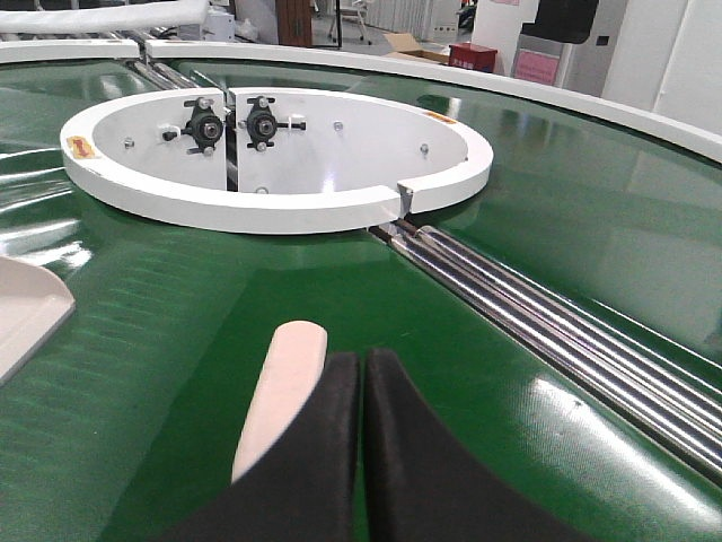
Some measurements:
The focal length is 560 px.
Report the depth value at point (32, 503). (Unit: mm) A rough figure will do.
approx. 314 mm
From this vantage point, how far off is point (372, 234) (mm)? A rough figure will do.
approx. 663 mm
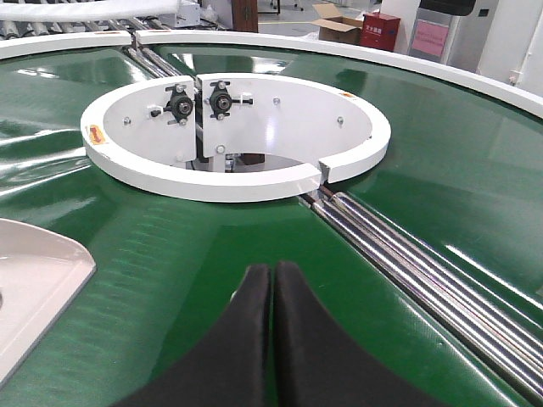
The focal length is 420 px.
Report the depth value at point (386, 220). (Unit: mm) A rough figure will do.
approx. 670 mm
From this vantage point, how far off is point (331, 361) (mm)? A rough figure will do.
approx. 70 mm
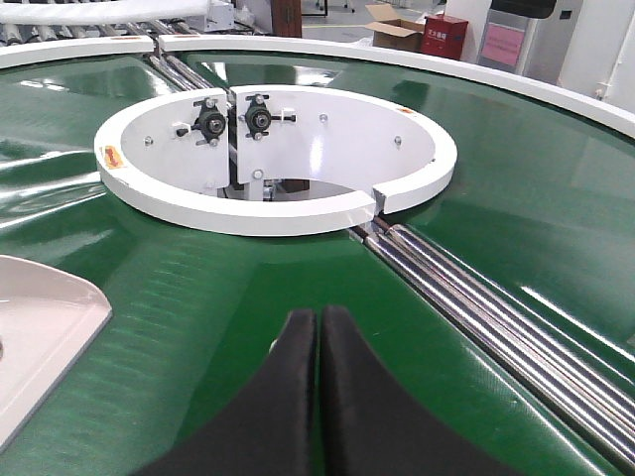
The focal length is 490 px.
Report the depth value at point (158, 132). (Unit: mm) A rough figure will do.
approx. 976 mm
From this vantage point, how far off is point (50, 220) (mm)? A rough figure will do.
approx. 666 mm
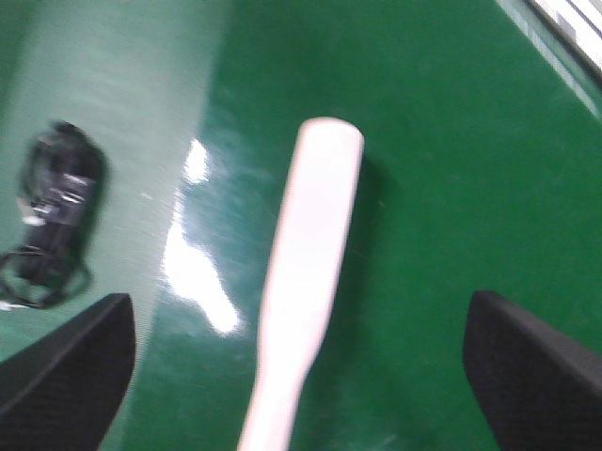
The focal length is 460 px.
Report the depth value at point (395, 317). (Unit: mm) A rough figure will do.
approx. 308 mm
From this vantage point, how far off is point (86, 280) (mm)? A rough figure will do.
approx. 328 mm
